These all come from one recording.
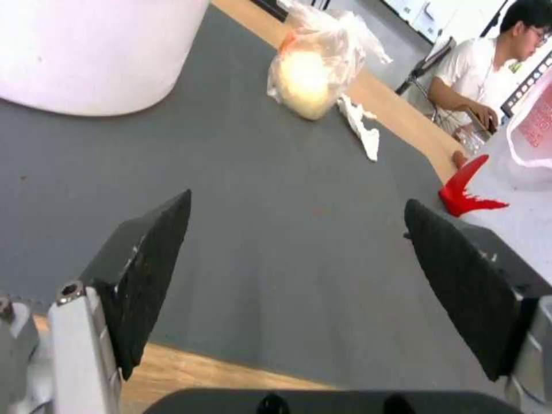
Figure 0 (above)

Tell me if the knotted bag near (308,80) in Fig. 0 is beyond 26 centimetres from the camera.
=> Yes
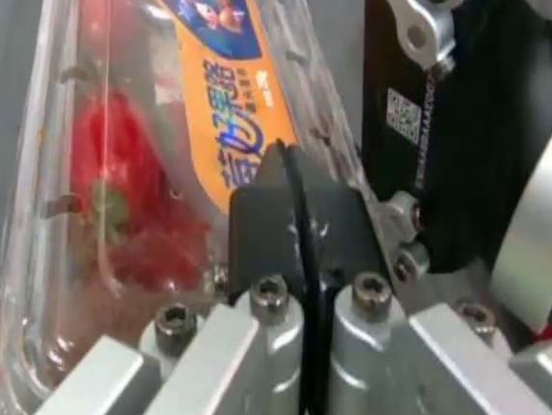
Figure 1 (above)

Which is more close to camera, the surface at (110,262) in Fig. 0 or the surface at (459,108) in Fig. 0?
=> The surface at (110,262) in Fig. 0
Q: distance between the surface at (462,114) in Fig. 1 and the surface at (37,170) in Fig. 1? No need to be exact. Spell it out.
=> Twelve centimetres
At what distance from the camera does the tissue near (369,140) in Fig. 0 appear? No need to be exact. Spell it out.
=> Forty-one centimetres
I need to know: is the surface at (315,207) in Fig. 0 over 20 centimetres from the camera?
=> Yes
